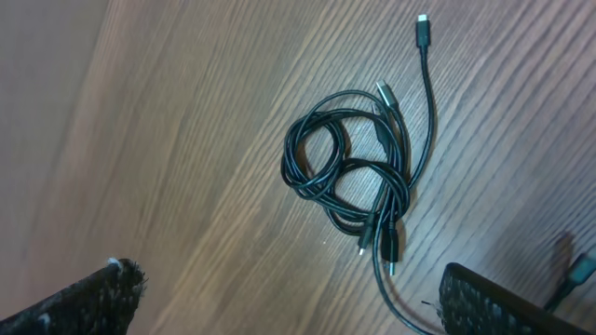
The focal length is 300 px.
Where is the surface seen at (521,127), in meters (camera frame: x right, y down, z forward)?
(0.187, -0.032, 0.248)

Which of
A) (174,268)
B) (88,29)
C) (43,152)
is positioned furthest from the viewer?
(43,152)

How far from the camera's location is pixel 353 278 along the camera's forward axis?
313 millimetres

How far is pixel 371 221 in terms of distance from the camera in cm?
29.3

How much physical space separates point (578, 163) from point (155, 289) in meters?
0.518

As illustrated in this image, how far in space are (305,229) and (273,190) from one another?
0.195 feet

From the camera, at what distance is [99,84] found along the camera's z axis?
0.513 meters

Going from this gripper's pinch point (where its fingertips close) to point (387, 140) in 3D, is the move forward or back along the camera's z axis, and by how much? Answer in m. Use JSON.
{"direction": "forward", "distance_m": 0.194}

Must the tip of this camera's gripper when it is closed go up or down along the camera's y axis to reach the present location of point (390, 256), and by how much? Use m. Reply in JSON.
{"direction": "down", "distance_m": 0.051}

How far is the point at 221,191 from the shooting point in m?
0.391

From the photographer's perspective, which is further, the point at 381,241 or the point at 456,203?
the point at 381,241

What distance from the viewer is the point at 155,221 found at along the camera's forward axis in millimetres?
449

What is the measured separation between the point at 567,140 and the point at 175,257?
458 millimetres

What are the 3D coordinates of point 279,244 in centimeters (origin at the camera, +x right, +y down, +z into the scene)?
(-1.8, 9.2, 35.3)

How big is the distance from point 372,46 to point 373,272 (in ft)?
0.746

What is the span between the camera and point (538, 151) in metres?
0.243

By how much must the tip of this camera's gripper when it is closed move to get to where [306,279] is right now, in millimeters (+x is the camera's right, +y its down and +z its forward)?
(13, 93, 242)

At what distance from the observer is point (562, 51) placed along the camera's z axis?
0.236 m

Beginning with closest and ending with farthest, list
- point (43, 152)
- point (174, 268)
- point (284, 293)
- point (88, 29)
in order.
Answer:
point (284, 293) < point (174, 268) < point (88, 29) < point (43, 152)

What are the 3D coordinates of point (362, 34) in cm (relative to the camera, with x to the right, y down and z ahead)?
(6.9, -13.4, 30.7)

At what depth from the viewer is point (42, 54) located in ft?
1.553

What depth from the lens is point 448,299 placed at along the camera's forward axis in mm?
90

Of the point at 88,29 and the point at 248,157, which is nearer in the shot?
the point at 248,157

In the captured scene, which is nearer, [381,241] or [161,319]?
[381,241]

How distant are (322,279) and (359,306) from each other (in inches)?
1.82

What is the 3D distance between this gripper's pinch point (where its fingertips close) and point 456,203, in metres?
0.227

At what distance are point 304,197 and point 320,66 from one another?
0.469ft
